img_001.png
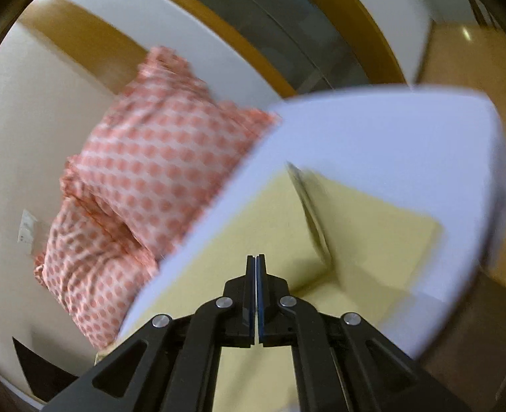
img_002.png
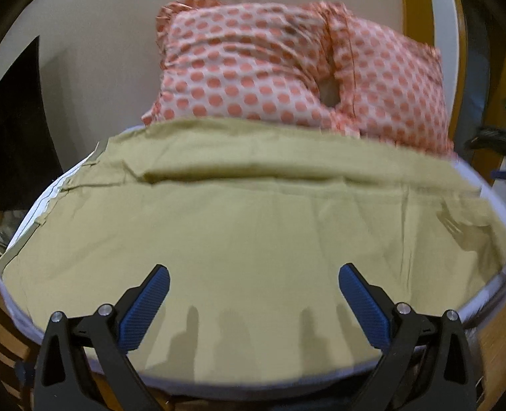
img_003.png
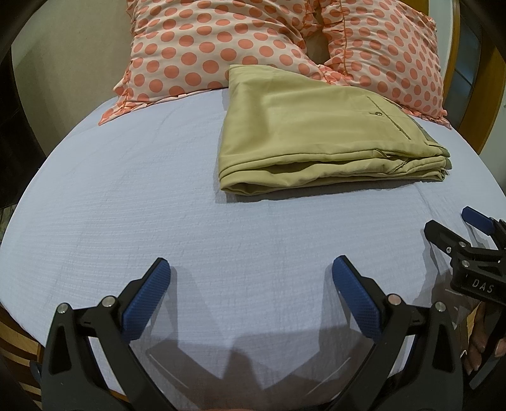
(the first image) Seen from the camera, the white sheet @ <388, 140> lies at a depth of 18.7 cm.
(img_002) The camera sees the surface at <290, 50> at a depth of 38.9 cm.
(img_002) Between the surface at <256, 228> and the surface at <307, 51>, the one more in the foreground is the surface at <256, 228>.
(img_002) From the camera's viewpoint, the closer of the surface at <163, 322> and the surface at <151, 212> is the surface at <163, 322>.
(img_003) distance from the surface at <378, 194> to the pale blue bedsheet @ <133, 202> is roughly 21.6 cm
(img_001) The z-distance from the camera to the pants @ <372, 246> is 14.2 cm.
